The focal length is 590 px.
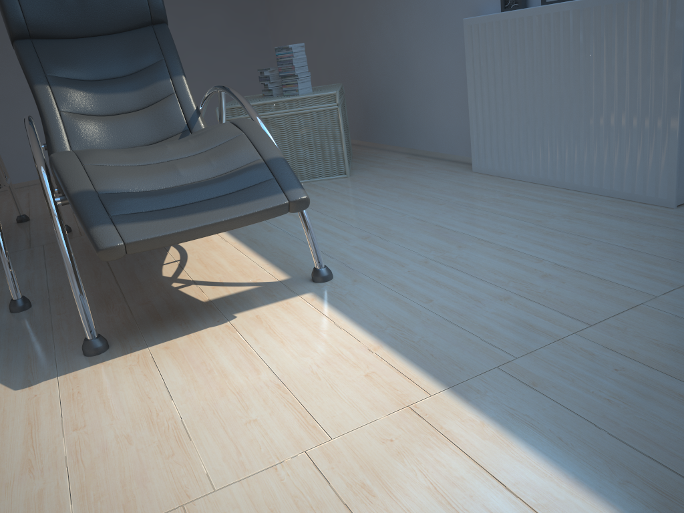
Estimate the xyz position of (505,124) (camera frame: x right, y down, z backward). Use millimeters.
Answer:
(815, -659, -2957)

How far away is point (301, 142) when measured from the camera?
3.55 meters

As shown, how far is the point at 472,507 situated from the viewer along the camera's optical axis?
1.00 metres

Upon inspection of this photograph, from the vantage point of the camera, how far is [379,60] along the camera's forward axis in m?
4.06

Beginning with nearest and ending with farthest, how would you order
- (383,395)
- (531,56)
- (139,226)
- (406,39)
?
(383,395) < (139,226) < (531,56) < (406,39)

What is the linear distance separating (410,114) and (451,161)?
49 centimetres

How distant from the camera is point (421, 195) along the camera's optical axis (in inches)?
117

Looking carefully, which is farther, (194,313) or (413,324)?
(194,313)

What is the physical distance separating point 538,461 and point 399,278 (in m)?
0.97

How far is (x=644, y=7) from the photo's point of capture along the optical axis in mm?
2157

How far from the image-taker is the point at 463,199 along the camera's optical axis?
9.17 feet

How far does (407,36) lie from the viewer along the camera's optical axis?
3705 mm

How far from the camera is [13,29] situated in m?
2.68

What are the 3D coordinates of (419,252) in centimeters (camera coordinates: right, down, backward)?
(29, -2, -220)

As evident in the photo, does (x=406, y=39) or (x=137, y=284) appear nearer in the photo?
(x=137, y=284)

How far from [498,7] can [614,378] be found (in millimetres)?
2258

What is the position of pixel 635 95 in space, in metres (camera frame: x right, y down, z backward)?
(1.13, -0.62, -2.28)

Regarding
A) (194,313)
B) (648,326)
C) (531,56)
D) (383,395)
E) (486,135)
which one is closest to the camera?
(383,395)

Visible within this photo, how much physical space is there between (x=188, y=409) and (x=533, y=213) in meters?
1.65

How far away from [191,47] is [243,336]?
14.2 ft

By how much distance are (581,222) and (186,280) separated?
1.53 meters

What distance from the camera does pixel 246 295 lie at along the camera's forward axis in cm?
203

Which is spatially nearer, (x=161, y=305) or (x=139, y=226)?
(x=139, y=226)
